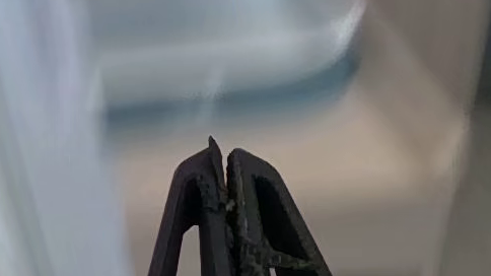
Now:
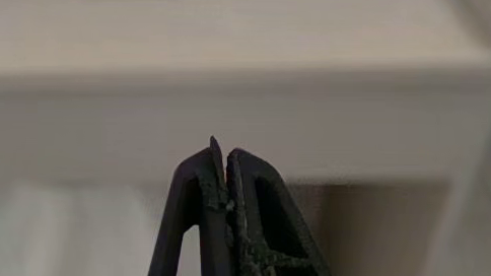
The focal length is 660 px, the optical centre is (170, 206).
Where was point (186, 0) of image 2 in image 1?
[175, 140]
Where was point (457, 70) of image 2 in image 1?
[406, 186]
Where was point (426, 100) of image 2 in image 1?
[385, 212]
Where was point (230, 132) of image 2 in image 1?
hidden
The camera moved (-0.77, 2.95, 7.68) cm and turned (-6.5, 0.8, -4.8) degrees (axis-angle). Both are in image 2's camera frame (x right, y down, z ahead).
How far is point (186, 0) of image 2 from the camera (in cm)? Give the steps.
Same point in image 1: (175, 140)
Lens distortion: small
Corrected for the turn = (175, 140) rotated by (6.5, -0.8, 4.8) degrees = (175, 64)
Parallax in y = 64 - 0 = 64 px
Pixels from centre = 64 - 206 = -142 px
Depth = (focal length · move down - pixels from centre · move ahead) / parallax = (660 · 2.95 - (-142) · 7.68) / 64 = (1947 - (-1090.56)) / 64 = 3037.56 / 64 = 47.5 cm
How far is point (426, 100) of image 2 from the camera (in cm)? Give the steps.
Same point in image 1: (385, 212)
Lens distortion: small
Corrected for the turn = (385, 212) rotated by (6.5, -0.8, 4.8) degrees = (378, 155)
Parallax in y = 155 - 100 = 55 px
Pixels from centre = 155 - 206 = -51 px
Depth = (focal length · move down - pixels from centre · move ahead) / parallax = (660 · 2.95 - (-51) · 7.68) / 55 = (1947 - (-391.68)) / 55 = 2338.68 / 55 = 42.5 cm
